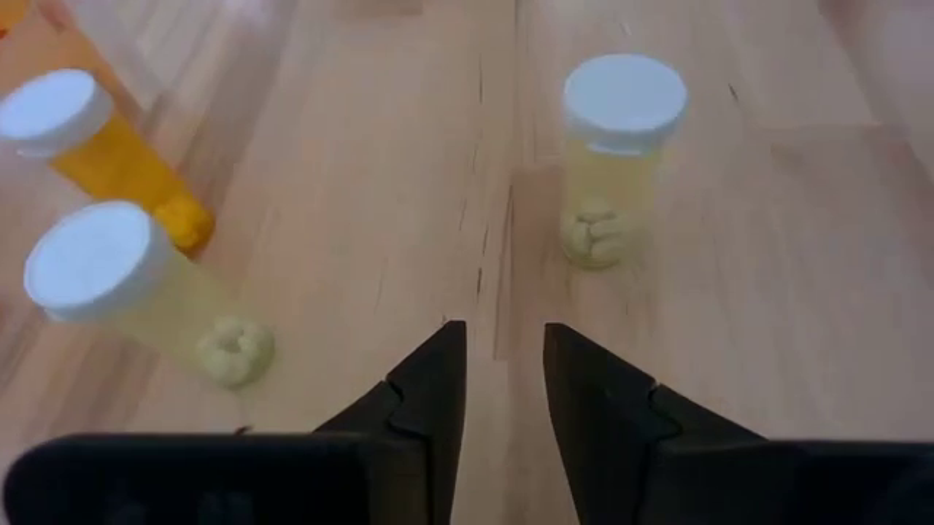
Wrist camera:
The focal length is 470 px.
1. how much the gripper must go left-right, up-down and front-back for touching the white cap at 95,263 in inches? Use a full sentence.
Using the gripper's own axes, the move from the fingertips to the white cap at 95,263 is 3.4 inches to the left, 0.9 inches up and 0.3 inches back.
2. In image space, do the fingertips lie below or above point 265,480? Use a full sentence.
In the picture, the fingertips are above point 265,480.
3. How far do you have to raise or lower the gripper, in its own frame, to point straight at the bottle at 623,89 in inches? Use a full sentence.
On the wrist cam picture, the bottle at 623,89 is away from where the fingers aim, vertically, by 2.2 inches up.
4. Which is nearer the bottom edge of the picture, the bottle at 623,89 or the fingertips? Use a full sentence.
The fingertips are nearer the bottom of the picture than the bottle at 623,89.
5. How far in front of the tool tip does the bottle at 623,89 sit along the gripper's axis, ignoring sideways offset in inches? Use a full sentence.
In the pointing direction, the distance still to close between the jaws and the bottle at 623,89 is 0.6 inches.
